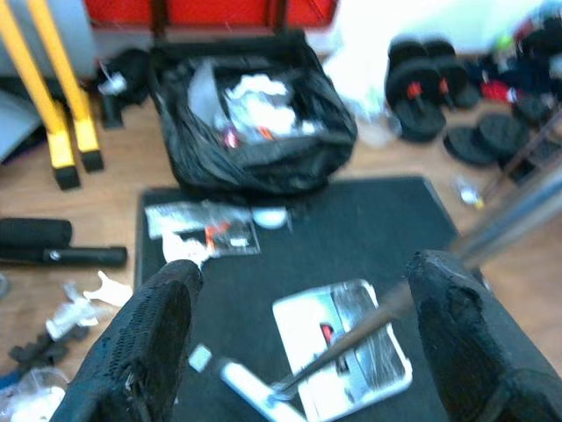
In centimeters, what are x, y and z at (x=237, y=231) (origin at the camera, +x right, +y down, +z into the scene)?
(-12.0, 5.5, 89.8)

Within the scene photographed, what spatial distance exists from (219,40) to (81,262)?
0.629 meters

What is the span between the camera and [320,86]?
93.2 centimetres

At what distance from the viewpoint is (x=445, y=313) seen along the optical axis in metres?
0.081

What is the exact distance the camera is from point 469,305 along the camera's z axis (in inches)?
2.99

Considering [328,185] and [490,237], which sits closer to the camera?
[490,237]

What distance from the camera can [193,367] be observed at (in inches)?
28.00

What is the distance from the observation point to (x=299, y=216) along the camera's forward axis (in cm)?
96.4

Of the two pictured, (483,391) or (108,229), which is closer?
(483,391)

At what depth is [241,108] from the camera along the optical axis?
35.61 inches

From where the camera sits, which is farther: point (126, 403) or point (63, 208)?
point (63, 208)

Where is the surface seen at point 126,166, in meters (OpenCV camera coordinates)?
(-0.439, -0.120, 0.983)

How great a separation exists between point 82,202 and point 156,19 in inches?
22.03

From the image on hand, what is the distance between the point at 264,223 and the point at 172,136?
31.4 centimetres

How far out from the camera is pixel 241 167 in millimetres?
795

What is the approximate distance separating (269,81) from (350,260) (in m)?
0.505

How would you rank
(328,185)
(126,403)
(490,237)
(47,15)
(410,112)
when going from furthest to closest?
1. (410,112)
2. (328,185)
3. (47,15)
4. (490,237)
5. (126,403)

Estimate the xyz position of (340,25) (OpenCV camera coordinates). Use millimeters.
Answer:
(195, -650, 1254)

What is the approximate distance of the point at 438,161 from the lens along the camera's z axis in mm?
1198

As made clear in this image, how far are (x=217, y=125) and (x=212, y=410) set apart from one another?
648 mm

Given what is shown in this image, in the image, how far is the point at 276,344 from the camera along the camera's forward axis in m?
0.765

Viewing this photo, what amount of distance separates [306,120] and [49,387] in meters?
0.797

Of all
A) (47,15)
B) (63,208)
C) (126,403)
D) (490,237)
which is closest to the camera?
(126,403)
